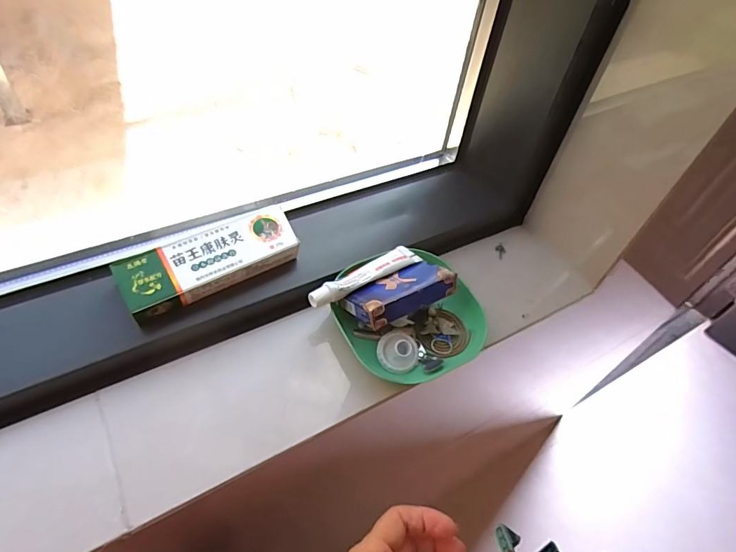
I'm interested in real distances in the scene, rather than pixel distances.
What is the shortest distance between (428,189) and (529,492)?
111.7cm

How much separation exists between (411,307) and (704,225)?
169.6cm

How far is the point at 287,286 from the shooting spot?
0.39m

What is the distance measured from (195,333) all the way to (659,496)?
55.92 inches

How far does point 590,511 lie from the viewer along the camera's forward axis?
3.985 ft

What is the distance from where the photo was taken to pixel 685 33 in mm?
1400

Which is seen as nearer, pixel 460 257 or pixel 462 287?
pixel 462 287

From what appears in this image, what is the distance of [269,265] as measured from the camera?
37.6 cm

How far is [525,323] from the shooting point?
422mm

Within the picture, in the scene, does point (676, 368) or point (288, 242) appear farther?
point (676, 368)

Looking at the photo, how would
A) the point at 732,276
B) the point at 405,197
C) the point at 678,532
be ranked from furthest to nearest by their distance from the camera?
the point at 732,276 > the point at 678,532 > the point at 405,197

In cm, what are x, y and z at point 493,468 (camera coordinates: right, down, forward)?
(34.2, 53.0, 117.8)

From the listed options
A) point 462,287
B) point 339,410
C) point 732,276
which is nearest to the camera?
point 339,410

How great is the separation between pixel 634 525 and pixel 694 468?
0.875 ft

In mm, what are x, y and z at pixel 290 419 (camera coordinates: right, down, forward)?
(-60, 111, 329)

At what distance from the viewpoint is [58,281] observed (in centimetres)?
33.6

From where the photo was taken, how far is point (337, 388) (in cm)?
35.1

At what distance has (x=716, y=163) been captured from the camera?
152.2cm

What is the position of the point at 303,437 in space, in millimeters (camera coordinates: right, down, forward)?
(-50, 123, 325)

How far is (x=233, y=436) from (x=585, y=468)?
1277 mm

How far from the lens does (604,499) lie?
4.040ft

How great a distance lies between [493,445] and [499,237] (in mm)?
901

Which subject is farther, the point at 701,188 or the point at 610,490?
the point at 701,188
